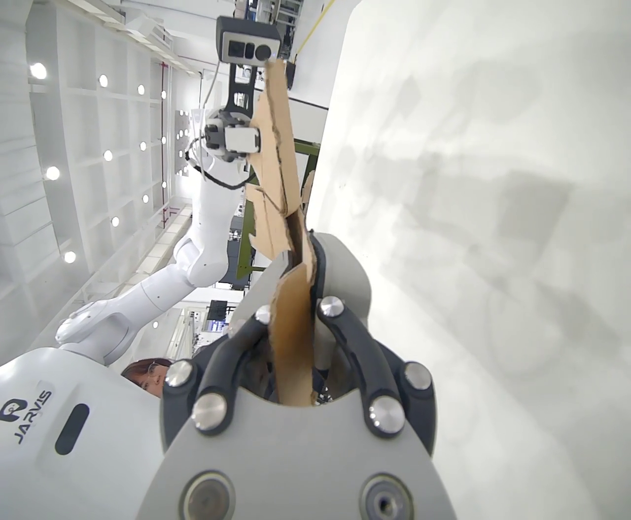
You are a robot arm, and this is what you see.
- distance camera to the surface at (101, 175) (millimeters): 4601
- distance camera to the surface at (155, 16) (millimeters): 3934
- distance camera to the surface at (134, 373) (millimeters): 883
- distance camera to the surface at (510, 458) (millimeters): 138
